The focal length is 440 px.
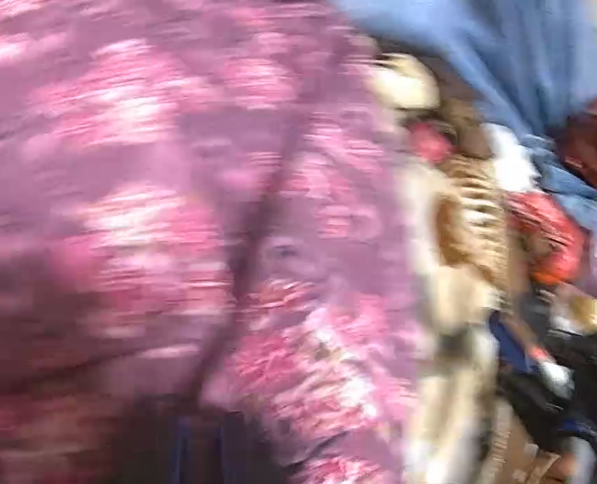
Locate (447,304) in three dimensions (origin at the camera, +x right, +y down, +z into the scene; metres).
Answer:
(0.119, 0.045, 0.328)

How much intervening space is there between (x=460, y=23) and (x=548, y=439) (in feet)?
1.606

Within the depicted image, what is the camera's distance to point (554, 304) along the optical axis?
0.596 m

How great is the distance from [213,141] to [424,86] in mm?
372

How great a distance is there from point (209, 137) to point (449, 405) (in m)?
0.241

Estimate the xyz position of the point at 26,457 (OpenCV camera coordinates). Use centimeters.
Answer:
(-8.1, 6.4, 10.0)

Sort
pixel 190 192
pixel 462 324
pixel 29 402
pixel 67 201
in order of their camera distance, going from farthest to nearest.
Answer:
pixel 462 324 > pixel 190 192 > pixel 67 201 > pixel 29 402

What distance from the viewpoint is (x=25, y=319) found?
0.113 metres

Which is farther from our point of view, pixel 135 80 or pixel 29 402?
pixel 135 80

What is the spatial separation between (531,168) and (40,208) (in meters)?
0.684

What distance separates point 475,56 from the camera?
54.4cm

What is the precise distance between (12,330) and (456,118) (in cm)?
47.9

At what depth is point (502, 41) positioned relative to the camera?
1.712 ft

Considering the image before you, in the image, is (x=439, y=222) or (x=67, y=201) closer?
(x=67, y=201)

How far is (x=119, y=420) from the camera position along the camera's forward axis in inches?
4.64

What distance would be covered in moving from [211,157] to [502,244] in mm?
426

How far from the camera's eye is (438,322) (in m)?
0.310

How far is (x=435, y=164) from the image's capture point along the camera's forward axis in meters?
0.487

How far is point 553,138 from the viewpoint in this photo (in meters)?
0.722

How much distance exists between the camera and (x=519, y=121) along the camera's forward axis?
66.5cm

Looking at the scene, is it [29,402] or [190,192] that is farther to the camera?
[190,192]

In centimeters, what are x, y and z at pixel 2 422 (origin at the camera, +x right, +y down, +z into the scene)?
(-8.9, 5.3, 10.0)

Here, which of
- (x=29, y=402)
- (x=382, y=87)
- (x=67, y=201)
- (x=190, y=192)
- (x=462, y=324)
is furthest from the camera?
(x=382, y=87)
